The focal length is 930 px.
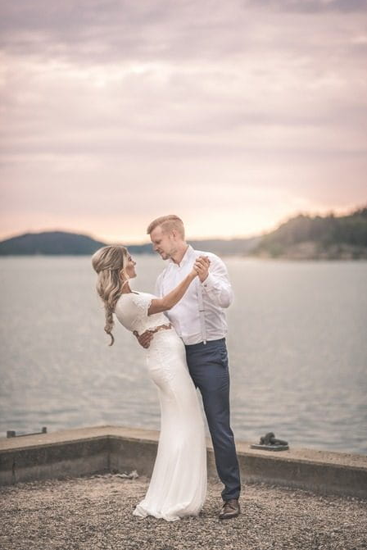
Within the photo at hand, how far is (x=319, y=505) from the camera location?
7.43 metres

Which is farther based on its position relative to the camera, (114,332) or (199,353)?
(114,332)

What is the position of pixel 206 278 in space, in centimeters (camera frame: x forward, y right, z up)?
(663, 16, -2)

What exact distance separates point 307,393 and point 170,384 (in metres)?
22.5

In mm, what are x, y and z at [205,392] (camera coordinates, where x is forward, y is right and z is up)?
(6977, 162, -875)

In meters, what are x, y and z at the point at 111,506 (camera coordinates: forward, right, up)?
(7.24, -0.56, -1.80)

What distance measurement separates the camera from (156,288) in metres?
7.23

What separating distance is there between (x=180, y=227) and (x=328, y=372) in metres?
28.8

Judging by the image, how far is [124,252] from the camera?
6.87m

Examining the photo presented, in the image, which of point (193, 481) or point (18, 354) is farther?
point (18, 354)

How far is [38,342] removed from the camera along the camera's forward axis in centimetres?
4903

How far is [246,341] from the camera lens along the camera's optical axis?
158 ft

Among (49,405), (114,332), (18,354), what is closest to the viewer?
(49,405)

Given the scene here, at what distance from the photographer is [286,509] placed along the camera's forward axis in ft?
23.5

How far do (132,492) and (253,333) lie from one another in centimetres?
4621

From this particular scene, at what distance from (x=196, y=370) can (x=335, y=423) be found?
16.2m

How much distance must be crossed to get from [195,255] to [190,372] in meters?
0.89

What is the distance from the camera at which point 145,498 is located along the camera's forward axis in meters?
7.00

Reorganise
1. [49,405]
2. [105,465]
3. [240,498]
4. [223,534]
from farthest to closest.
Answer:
[49,405], [105,465], [240,498], [223,534]

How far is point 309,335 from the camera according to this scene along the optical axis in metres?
52.8

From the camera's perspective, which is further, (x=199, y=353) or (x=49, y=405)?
(x=49, y=405)

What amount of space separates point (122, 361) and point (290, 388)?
426 inches

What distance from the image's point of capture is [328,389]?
29.8 metres
